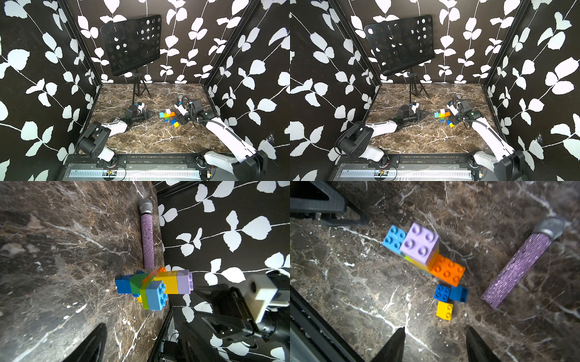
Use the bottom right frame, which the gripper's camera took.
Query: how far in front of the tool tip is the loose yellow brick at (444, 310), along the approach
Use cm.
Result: 10.3 centimetres or so.
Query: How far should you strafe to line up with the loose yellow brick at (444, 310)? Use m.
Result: Something like 0.022 metres to the right.
